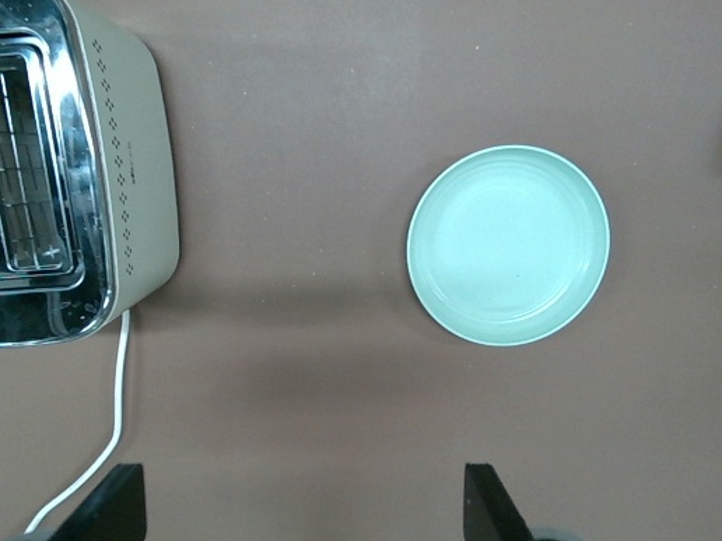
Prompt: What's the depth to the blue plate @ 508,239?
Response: About 54.3 cm.

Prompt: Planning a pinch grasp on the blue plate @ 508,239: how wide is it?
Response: About 19.9 cm.

